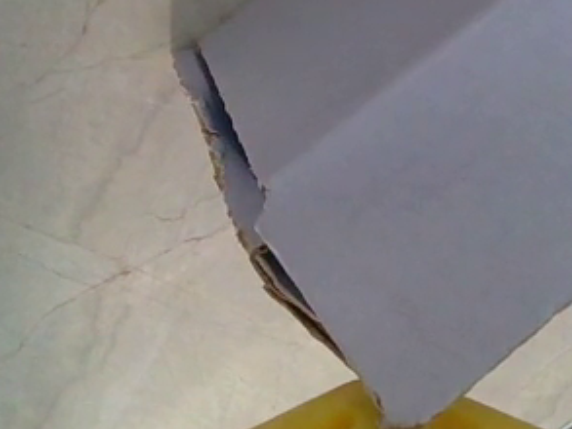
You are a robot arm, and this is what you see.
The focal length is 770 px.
Question: Where along the depth axis is point x=457, y=80, counting from the camera? Measure in inches. No need to be exact.
Answer: 3 in

Question: How far from the camera would you say point x=45, y=277 is? Measure in inches. No need to be exact.
Answer: 9 in

Question: How far back from the lens is point x=245, y=305? Measure in inches. No need to be exact.
Answer: 10 in

Question: Quick check: how far is point x=477, y=90 from point x=45, y=277? Measure in inches. No need to be exact.
Answer: 7 in

Question: Give the depth of point x=360, y=170 relative to the camera. Measure in inches. No need to be exact.
Answer: 3 in

Question: i need the depth for point x=481, y=166
Measure in inches. No need to be exact.
Answer: 3 in

Question: How far is point x=436, y=223 from where the picture was taken? Measure in inches. No need to be exact.
Answer: 3 in

